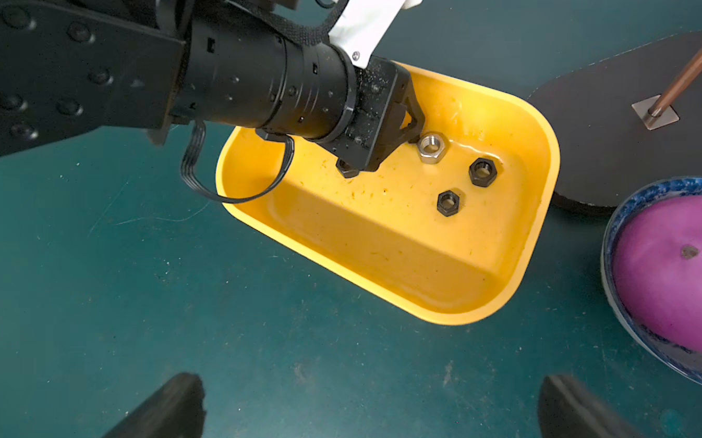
Query: How far from the camera would you say the point at (305, 295) is? In centimetres, please.
Result: 30.9cm
Query: Which is closer to the camera if you compare the point at (103, 113) and the point at (158, 181)?
Result: The point at (103, 113)
Query: What depth does the camera see the point at (13, 252) at? In centimetres, please.
Result: 39.0cm
